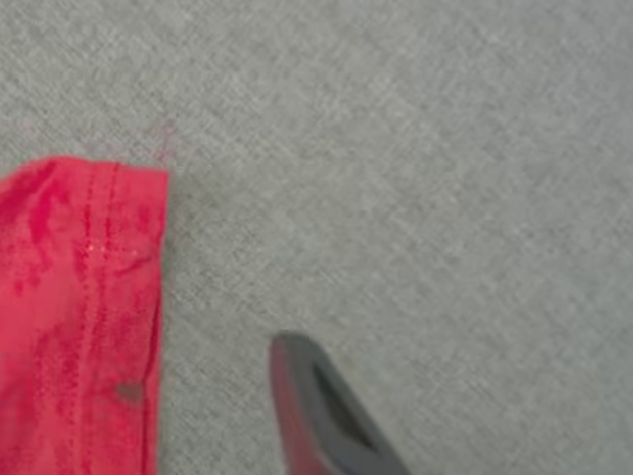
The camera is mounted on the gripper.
Q1. Of the spot at pixel 386,203 and the spot at pixel 124,246, which lies nearer to the camera?
A) the spot at pixel 124,246 B) the spot at pixel 386,203
A1. A

Q2. Length of the straight line joining the spot at pixel 386,203 and the spot at pixel 413,102?
A) 0.059 m B) 0.029 m C) 0.121 m
A2. B

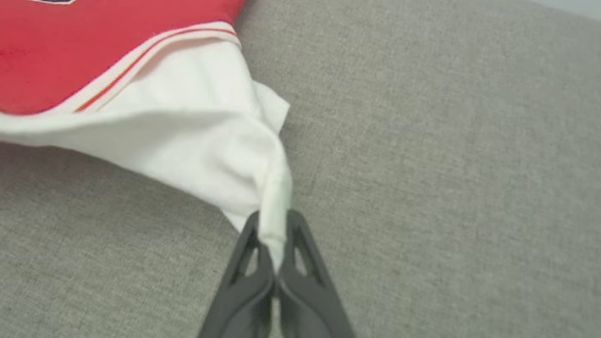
Q3. Of the spot at pixel 231,116 and the spot at pixel 337,195, which lies nearer to the camera?
A) the spot at pixel 231,116 B) the spot at pixel 337,195
A3. A

Q4. Length of the straight line joining the spot at pixel 179,241 and the spot at pixel 585,143?
A) 0.364 m B) 0.213 m C) 0.125 m
A4. B

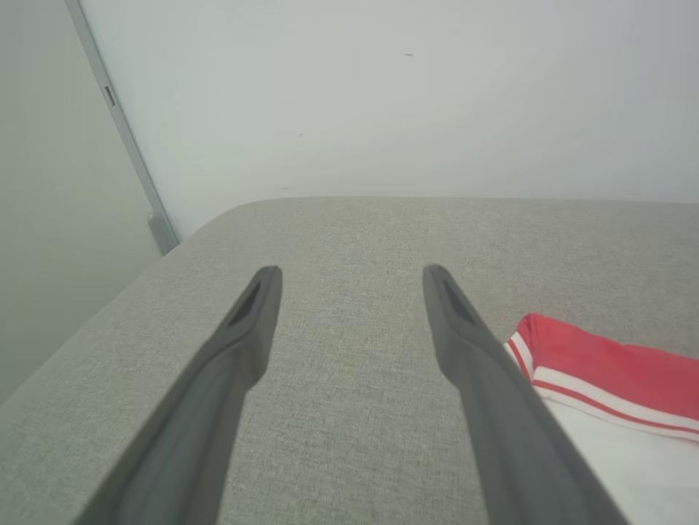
Q5. Of the spot at pixel 686,359 and the spot at pixel 434,49, which lies nearer to the camera?
A) the spot at pixel 686,359 B) the spot at pixel 434,49
A5. A

Q6. Length of the straight line joining the spot at pixel 453,304 and the spot at pixel 658,475?
A) 0.178 m B) 0.105 m C) 0.301 m D) 0.510 m
A6. A

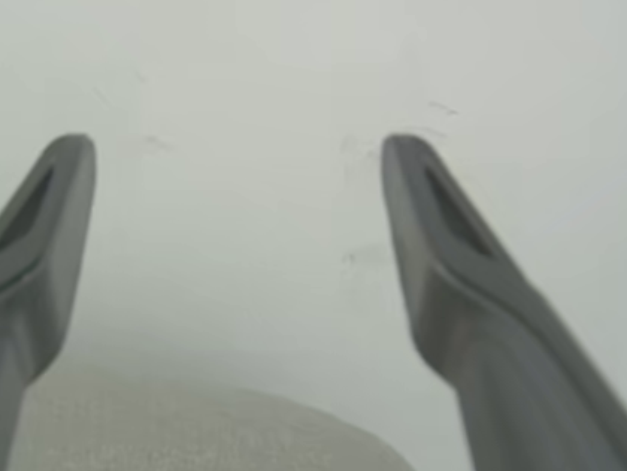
Q7. Of the spot at pixel 150,20 and the spot at pixel 244,241, which lies nearer to the camera?
A) the spot at pixel 244,241 B) the spot at pixel 150,20
A7. B

Q8. Length of the straight line joining the spot at pixel 244,241 and the spot at pixel 450,51?
A) 0.222 m B) 0.404 m
A8. A

